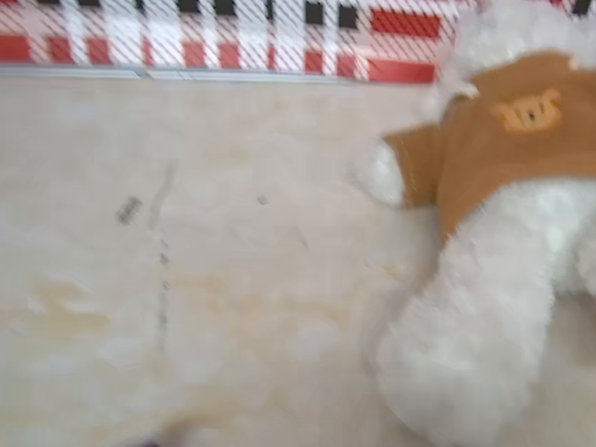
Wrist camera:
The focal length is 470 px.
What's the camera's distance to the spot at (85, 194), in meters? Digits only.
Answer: 0.330
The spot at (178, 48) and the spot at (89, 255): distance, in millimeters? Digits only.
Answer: 247
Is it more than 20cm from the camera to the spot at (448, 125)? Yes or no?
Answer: yes
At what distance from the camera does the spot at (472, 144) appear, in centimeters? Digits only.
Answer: 23.9
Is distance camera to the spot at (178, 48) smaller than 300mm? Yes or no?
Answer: no
